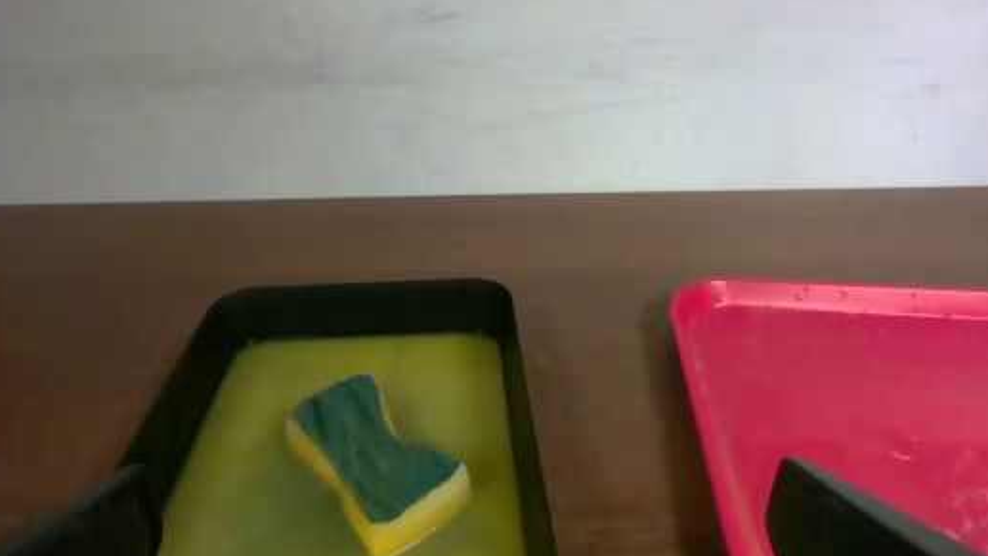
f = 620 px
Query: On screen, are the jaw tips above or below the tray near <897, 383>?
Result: below
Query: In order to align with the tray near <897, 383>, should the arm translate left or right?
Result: right
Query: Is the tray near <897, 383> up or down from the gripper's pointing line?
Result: down
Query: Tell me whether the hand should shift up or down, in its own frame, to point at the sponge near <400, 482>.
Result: down
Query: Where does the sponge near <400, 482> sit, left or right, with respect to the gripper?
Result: left
